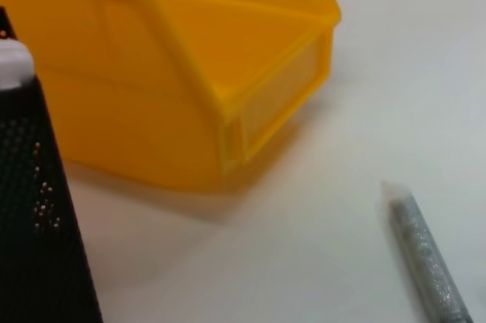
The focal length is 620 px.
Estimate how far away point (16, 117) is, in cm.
18.0
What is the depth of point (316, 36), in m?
0.35
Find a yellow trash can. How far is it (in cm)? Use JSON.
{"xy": [175, 66], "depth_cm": 26.6}
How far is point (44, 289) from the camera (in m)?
0.22
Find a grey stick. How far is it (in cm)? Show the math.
Position in the image: (442, 298)
Opposite edges: (426, 308), (459, 294)
Apparent span = √((459 − 426)² + (308 − 294)²) = 36 px
Real span ≈ 1.4 cm
Distance from the camera = focal length × real span / apparent span = 620 × 1.4 / 36 = 24.1 cm
